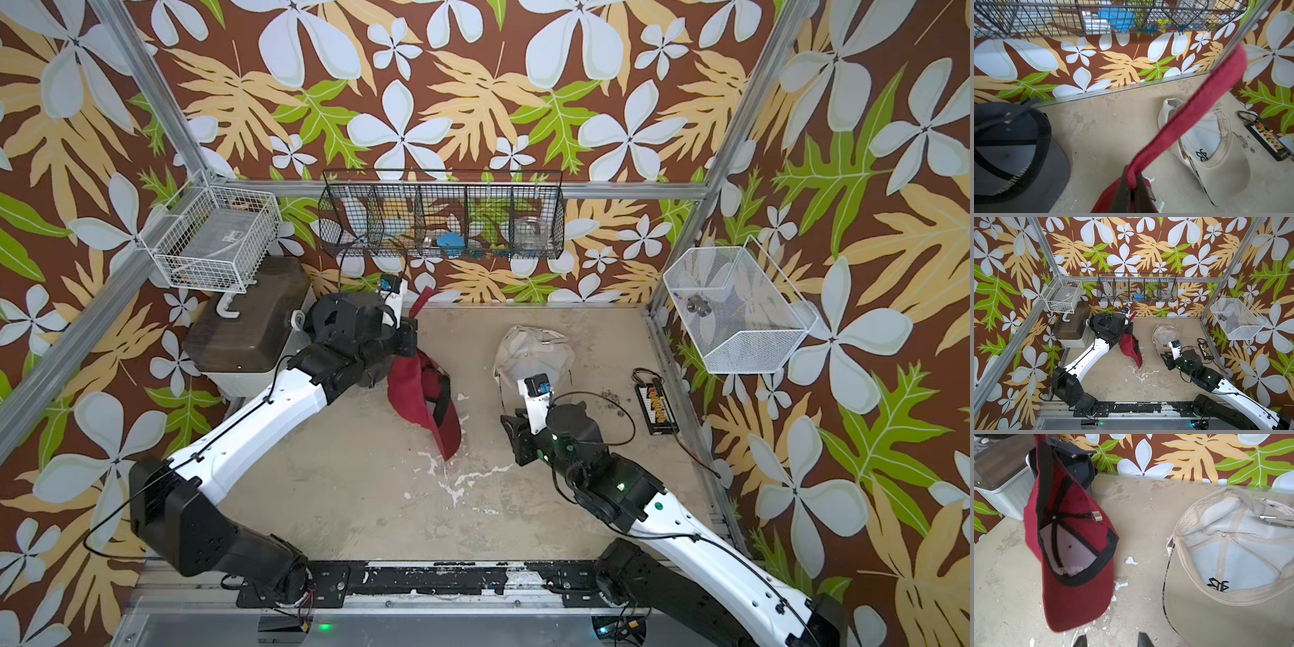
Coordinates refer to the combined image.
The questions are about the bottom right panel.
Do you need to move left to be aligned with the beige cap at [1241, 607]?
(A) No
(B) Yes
A
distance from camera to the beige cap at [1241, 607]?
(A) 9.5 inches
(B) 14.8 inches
A
